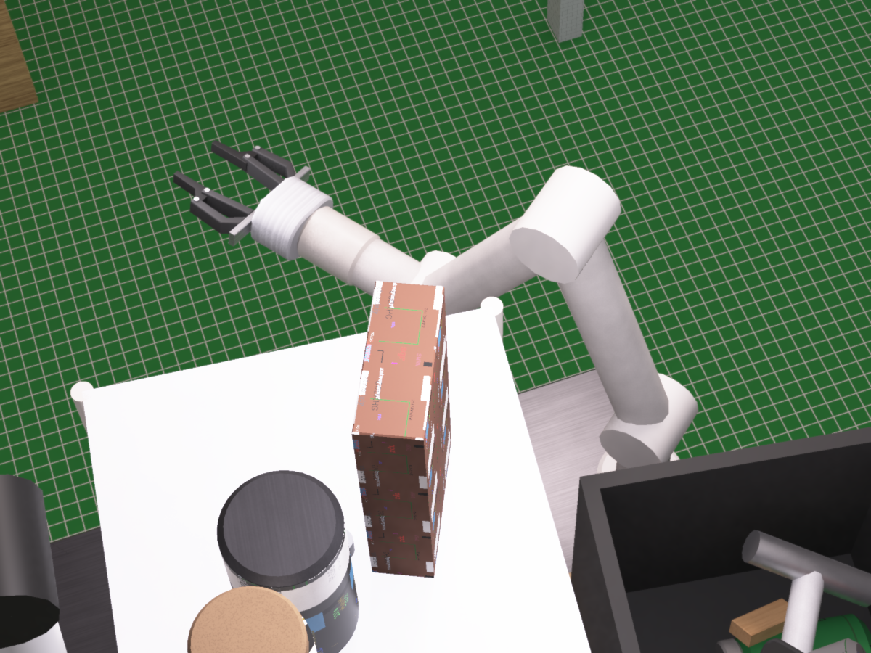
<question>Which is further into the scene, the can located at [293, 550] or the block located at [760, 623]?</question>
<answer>The more distant is the block.</answer>
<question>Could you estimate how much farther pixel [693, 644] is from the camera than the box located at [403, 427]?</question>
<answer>Roughly 2 feet farther from the camera.</answer>
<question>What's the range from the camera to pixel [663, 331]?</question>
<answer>Roughly 9 feet from the viewpoint.</answer>
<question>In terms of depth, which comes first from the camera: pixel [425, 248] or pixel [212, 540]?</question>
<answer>Pretty sure it's pixel [212, 540].</answer>
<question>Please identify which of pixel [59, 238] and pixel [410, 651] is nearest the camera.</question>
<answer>Going with pixel [410, 651].</answer>
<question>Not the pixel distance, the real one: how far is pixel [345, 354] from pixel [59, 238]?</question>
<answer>Roughly 6 feet in a straight line.</answer>
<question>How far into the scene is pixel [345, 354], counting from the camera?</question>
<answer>Pixel [345, 354] sits about 4 feet away.</answer>
